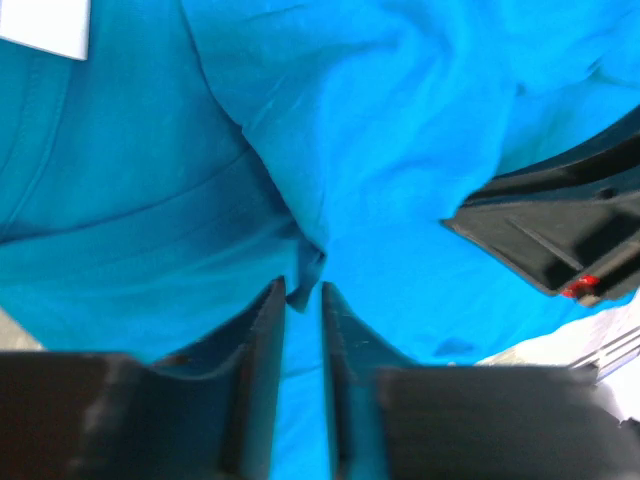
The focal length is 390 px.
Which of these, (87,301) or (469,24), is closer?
(87,301)

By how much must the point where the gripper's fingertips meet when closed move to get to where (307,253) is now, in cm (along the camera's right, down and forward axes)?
(0.0, -1.2, 5.2)

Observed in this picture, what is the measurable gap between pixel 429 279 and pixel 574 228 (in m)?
0.092

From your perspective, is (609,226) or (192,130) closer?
(192,130)

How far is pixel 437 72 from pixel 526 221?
9.5 cm

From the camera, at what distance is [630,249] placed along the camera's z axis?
0.201 meters

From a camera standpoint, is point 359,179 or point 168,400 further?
point 359,179

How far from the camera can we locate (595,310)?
46.5 cm

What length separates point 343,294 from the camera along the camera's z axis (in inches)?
9.16

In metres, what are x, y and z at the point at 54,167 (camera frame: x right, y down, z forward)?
(-0.089, -0.025, 0.131)

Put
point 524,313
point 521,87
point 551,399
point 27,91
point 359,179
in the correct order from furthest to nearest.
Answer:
point 524,313 > point 521,87 > point 359,179 > point 27,91 > point 551,399

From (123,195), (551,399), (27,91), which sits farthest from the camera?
(123,195)

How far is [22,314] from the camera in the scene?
14.6 centimetres

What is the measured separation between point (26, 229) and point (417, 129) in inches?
6.73

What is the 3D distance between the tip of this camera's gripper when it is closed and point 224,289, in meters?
0.055

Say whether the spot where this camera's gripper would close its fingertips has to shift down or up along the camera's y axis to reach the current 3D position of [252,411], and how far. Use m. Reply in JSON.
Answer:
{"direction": "down", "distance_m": 0.018}

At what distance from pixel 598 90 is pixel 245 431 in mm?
342

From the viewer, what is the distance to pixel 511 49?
0.219 metres

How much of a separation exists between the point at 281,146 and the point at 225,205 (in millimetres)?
37

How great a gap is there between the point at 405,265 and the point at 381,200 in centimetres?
6.7

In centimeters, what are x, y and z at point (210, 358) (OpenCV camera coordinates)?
(-2.1, 2.2, 7.5)

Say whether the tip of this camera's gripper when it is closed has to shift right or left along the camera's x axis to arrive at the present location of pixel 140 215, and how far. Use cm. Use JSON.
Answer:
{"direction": "left", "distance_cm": 6.4}

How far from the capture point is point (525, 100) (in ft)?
0.815

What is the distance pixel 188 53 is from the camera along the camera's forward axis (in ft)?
0.461

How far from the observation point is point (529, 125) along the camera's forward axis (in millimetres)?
261

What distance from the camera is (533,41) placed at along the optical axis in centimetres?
22.7

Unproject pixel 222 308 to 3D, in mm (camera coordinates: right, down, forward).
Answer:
(-47, 32, 191)
